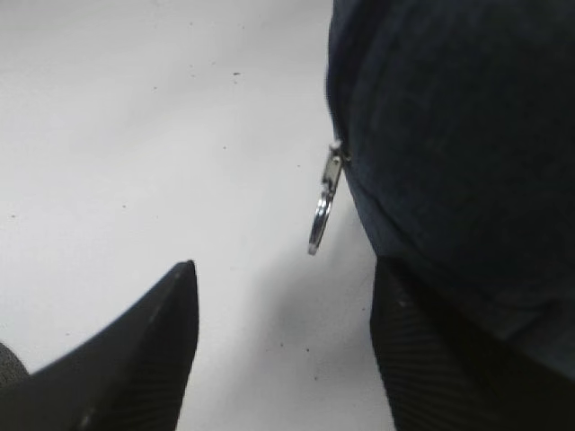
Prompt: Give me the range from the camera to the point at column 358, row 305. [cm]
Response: 18.1

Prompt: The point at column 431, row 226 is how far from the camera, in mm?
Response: 84

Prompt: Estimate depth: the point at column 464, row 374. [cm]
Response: 6.9

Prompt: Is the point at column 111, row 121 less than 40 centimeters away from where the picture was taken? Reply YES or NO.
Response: YES.

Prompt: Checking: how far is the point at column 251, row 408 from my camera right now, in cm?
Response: 17.0

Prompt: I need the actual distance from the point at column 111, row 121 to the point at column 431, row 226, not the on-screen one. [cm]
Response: 20.5

